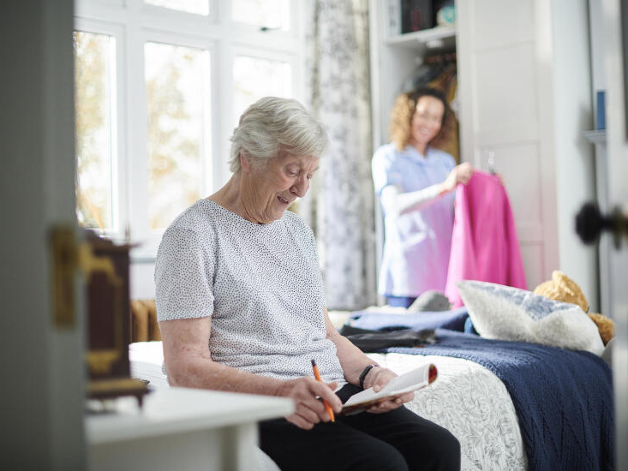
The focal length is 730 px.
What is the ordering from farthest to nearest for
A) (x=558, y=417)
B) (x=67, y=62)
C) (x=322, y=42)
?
1. (x=322, y=42)
2. (x=558, y=417)
3. (x=67, y=62)

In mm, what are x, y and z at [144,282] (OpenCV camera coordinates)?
(-801, 221, 3440)

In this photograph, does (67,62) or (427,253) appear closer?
(67,62)

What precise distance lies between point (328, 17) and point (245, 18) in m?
0.48

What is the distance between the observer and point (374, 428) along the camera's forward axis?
5.06 feet

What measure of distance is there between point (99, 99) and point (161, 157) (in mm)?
411

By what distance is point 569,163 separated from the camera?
3466 millimetres

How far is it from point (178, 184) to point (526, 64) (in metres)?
1.83

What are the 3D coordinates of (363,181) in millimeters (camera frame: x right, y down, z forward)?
(290, -313, 4255)

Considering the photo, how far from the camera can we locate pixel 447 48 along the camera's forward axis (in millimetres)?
4228

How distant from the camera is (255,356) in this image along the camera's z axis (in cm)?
149

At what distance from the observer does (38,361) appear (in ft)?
1.88

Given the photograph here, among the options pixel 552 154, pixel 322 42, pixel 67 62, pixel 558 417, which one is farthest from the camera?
pixel 322 42

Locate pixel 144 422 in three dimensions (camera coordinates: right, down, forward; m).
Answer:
(-0.16, 0.18, 0.69)

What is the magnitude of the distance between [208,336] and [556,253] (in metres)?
2.40

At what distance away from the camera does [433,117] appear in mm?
3656

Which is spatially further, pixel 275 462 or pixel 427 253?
pixel 427 253

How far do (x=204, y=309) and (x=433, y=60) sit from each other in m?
3.14

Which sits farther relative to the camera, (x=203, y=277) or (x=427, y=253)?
(x=427, y=253)

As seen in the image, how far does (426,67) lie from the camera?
4150 millimetres

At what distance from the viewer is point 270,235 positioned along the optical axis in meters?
1.64

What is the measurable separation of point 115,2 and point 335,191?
152 centimetres

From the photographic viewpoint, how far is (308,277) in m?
1.65
